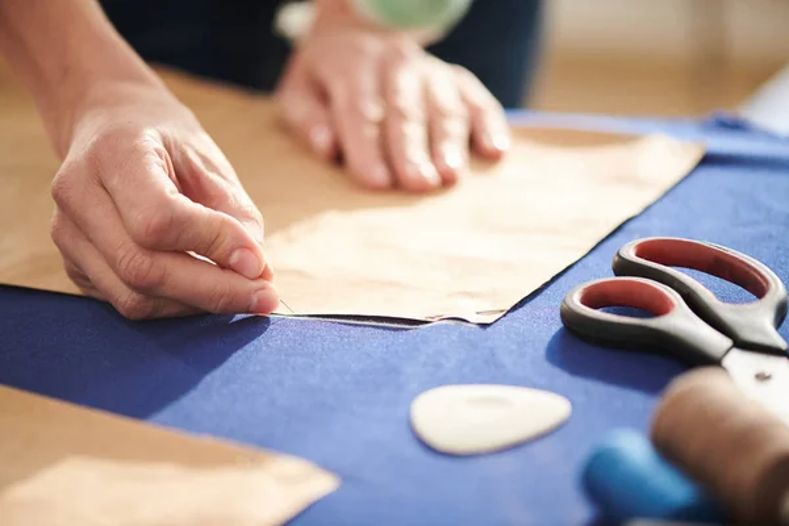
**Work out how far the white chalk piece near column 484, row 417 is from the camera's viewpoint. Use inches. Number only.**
18.9

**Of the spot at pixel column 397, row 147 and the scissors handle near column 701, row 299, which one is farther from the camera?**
spot at pixel column 397, row 147

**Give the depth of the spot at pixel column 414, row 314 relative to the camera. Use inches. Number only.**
22.2

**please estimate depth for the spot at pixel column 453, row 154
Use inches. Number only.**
28.9

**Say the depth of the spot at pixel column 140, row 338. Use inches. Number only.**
21.8

